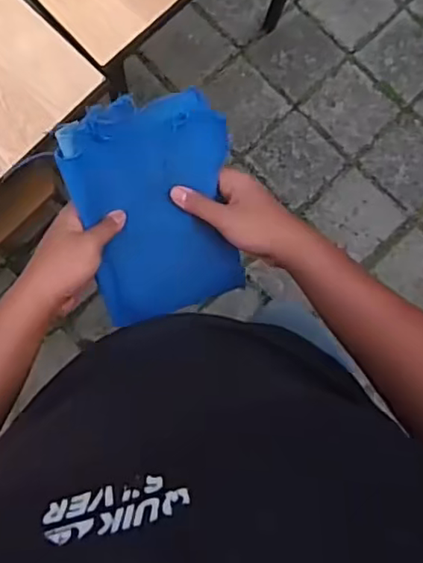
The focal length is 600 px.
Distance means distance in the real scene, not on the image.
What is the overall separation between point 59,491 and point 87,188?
0.32 metres

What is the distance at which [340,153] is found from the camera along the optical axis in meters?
1.66

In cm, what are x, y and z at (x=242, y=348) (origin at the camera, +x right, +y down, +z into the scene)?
(2.2, 5.1, 48.6)

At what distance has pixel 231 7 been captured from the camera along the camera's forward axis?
163.1 cm

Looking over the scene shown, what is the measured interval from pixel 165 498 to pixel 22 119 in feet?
2.23

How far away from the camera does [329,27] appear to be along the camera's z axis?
65.29 inches

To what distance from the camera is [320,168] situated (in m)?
1.63

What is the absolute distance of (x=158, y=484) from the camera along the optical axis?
0.934ft

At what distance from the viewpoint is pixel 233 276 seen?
0.64m

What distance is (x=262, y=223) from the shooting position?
57.5 cm

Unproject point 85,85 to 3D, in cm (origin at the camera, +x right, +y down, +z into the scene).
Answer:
(-18.3, -28.4, 82.0)

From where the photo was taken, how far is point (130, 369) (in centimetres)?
46.9

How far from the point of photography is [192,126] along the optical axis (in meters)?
0.55

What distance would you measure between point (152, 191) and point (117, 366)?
7.39 inches

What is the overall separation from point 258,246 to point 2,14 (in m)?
0.56

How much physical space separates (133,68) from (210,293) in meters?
1.17

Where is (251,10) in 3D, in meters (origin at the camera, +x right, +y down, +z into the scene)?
(0.112, -0.771, 1.630)

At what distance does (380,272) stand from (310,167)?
1.100 feet
